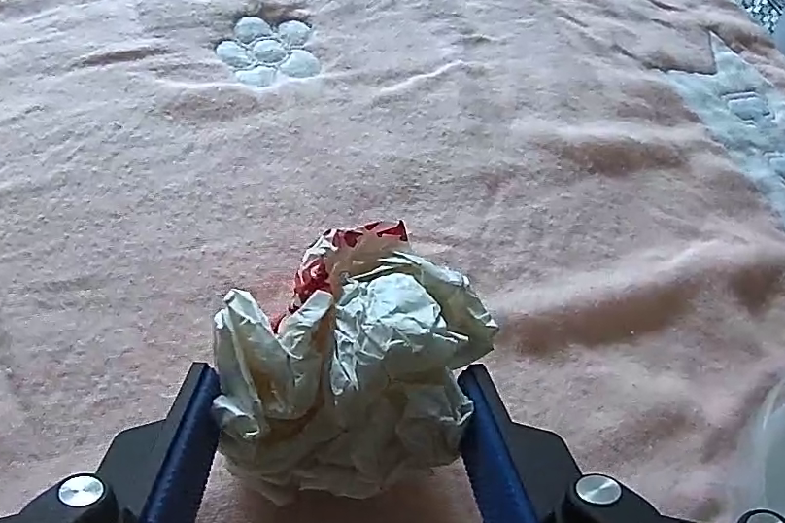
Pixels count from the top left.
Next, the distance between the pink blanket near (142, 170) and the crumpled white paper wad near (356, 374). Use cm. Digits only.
10.9
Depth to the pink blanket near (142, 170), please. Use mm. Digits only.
181
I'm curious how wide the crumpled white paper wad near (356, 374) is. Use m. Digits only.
0.054
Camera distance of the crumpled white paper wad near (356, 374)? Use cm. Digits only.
10.4
